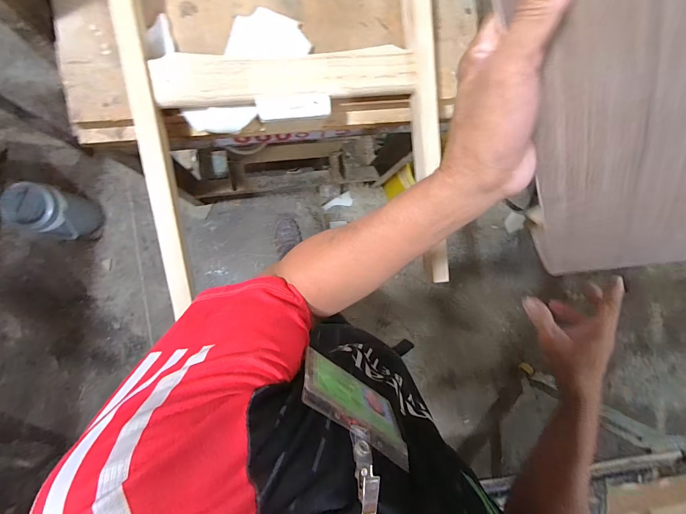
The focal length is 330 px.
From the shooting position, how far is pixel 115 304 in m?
1.419

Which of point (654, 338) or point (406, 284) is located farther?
point (654, 338)

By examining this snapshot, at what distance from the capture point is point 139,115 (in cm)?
51.4

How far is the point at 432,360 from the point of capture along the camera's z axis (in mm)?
1571

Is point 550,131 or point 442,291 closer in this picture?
point 550,131

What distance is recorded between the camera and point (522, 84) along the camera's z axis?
18.7cm

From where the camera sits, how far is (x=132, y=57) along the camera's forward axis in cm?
50.0

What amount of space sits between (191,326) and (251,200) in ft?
4.027

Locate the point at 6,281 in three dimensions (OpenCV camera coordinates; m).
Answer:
(-1.347, 0.098, 1.332)

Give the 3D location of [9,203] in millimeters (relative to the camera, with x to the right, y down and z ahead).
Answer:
(-1121, -181, 1118)

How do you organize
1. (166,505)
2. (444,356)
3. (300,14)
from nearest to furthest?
(166,505) → (300,14) → (444,356)

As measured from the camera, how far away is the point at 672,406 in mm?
1772

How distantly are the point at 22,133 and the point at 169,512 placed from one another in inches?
64.79

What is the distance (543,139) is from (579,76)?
45mm

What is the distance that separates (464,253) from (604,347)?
1208 millimetres

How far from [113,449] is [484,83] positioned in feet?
0.960

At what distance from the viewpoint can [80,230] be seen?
1224mm

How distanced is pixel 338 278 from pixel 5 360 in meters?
1.808

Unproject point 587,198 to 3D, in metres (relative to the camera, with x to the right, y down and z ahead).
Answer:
(0.205, -0.049, 0.280)

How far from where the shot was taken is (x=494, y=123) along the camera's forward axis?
20.0 centimetres

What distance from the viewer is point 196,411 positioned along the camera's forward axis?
0.200 meters

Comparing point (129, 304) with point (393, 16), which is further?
point (129, 304)

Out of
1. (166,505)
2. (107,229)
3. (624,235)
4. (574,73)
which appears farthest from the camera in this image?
(107,229)
